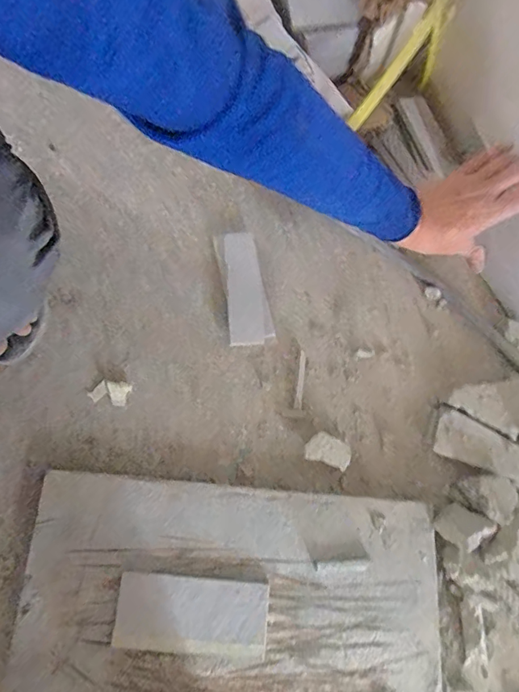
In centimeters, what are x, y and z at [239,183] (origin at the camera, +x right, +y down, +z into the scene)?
(-2.7, -22.3, 61.5)

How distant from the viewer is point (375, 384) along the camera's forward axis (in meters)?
0.544

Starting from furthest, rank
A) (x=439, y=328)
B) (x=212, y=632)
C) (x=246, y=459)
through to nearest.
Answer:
(x=439, y=328) > (x=246, y=459) > (x=212, y=632)

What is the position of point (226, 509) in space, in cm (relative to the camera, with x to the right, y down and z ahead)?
(-3.5, 17.5, 48.1)

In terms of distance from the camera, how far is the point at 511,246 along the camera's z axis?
0.543 metres

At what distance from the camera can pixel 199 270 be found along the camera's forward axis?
584 millimetres

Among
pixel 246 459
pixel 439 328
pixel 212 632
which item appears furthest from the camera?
pixel 439 328

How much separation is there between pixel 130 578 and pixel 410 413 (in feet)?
1.168

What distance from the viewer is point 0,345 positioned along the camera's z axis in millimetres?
532

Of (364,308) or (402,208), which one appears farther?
(364,308)

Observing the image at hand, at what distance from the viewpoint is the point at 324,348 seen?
1.826ft

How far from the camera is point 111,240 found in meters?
0.598

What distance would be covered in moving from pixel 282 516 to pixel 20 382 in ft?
1.134

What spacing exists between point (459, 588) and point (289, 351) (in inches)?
12.32

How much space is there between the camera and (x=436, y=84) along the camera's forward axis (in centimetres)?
63.3

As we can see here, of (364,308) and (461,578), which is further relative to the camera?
(364,308)

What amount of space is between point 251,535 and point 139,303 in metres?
0.310

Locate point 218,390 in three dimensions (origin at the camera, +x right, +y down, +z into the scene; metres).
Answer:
(-0.049, 0.054, 0.542)

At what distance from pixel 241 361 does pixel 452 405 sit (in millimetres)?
254

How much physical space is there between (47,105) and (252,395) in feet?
1.591

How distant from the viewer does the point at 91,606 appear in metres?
0.449

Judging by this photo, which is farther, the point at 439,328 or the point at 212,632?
the point at 439,328

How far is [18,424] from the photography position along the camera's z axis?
1.731ft
